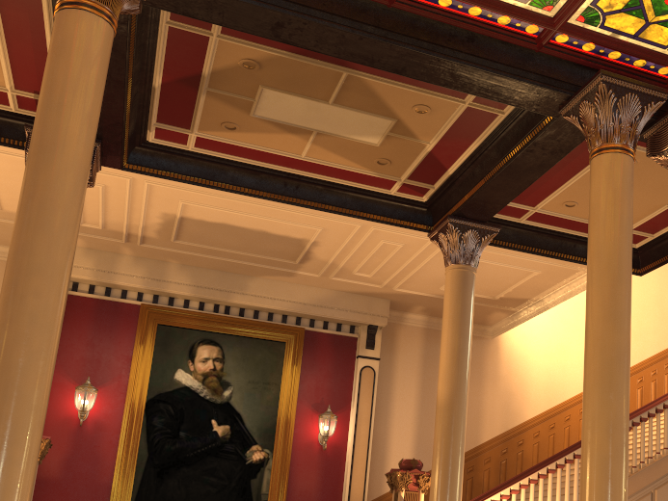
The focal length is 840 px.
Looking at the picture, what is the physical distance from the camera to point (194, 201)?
11.1 meters

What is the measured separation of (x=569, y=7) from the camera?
6.34m

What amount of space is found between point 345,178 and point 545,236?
2.66 m

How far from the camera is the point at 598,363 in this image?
5.99 meters

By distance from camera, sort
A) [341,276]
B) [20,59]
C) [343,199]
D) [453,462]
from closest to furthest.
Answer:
[20,59]
[453,462]
[343,199]
[341,276]

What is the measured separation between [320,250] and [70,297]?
3899 mm

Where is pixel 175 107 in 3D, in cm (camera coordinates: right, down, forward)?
(-149, -133, 862)

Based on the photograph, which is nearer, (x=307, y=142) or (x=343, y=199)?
(x=307, y=142)

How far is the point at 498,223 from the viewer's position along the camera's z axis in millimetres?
10183

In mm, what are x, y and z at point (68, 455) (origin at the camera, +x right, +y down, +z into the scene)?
(-3749, 2975, 12506)

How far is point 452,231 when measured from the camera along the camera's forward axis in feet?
31.2

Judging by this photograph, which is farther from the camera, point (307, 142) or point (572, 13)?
point (307, 142)

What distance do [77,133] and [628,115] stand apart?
4.04m

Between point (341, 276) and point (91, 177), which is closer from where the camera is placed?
point (91, 177)

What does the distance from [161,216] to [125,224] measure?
0.62 m

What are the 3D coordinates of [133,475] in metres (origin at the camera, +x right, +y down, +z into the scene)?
(-2.89, 3.32, 12.58)

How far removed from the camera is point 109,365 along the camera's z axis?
514 inches

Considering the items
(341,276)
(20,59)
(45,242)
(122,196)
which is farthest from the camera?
(341,276)

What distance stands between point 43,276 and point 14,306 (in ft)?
0.77

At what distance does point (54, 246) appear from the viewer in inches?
207

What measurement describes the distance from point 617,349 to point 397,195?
4289mm

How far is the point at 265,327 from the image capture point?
13.8 m

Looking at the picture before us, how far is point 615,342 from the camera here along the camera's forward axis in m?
6.01
